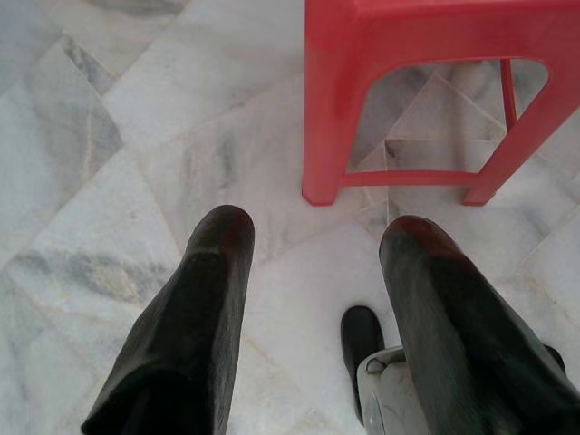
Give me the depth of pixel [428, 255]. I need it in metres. about 0.078 m
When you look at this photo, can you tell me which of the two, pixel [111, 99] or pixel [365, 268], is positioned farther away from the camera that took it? pixel [111, 99]
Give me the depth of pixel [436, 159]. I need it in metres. about 0.680 m
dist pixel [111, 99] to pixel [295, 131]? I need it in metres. about 0.412 m
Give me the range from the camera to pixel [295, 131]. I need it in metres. about 0.721 m
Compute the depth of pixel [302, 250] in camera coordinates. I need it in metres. about 0.676 m
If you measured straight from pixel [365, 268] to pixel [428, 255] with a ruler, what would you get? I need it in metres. about 0.593 m
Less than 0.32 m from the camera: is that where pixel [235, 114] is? no
